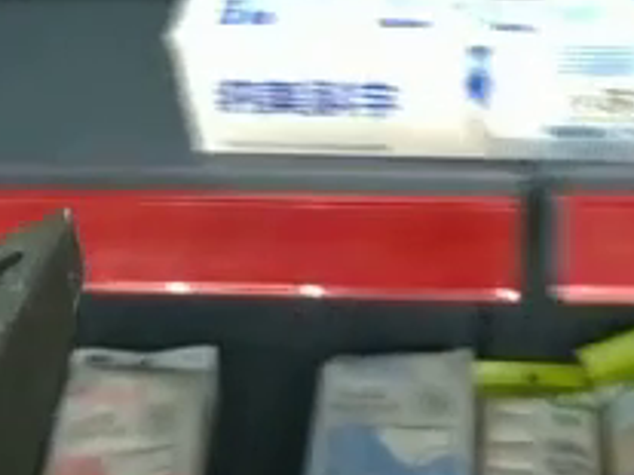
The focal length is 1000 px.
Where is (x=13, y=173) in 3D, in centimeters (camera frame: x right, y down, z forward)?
(-11.5, -2.4, 39.3)

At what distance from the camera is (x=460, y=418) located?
0.736 metres

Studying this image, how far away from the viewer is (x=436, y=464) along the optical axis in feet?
2.322

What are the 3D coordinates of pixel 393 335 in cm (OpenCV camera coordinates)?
(6.0, 8.0, 80.5)

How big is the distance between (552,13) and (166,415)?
19.71 inches

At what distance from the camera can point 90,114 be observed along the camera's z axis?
16.45 inches

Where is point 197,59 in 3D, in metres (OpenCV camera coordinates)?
(-0.043, -0.062, 0.367)

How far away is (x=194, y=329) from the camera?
0.837 m

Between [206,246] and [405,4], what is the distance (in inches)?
4.53

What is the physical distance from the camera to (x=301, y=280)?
38.3 centimetres

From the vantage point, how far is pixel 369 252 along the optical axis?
37.6 cm

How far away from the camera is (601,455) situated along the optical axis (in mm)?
728

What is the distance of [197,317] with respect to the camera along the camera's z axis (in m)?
0.831

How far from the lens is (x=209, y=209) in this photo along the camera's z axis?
37.9 centimetres
